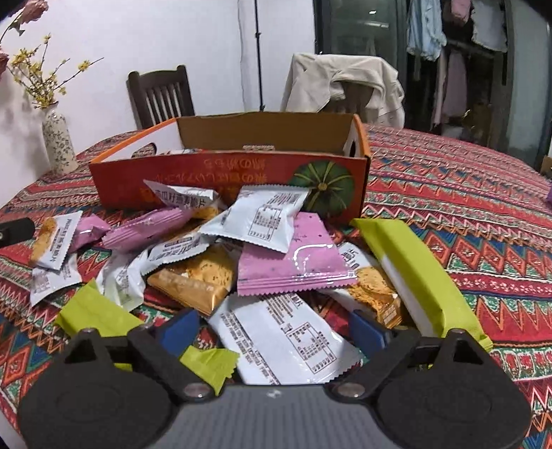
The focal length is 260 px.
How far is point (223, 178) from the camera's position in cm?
23.9

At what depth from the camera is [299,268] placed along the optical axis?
0.511 feet

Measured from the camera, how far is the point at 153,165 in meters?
0.245

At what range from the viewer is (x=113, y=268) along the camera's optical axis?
191 millimetres

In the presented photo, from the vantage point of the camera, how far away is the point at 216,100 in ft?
4.748

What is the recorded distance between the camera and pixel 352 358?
0.124 metres

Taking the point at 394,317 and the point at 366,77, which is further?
the point at 366,77

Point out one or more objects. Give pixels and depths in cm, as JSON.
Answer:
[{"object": "open red cardboard box", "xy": [239, 172], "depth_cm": 23.2}, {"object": "white packet", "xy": [285, 342], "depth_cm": 13.1}, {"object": "pink packet", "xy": [295, 261], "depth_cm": 15.9}, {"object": "long green packet", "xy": [416, 271], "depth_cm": 15.0}]

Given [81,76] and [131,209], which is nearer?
[131,209]

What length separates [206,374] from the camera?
0.334 ft

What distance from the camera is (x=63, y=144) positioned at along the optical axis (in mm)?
459

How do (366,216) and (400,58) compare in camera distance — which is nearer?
(366,216)

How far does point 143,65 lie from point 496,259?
1.216 m

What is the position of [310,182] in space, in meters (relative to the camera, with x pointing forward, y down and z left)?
(0.223, -0.036, -0.029)

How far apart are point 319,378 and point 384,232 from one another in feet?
0.390

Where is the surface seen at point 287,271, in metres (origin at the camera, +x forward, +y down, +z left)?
(0.155, 0.028, -0.007)

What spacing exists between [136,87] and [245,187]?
896 millimetres

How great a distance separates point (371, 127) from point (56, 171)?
2.621 feet
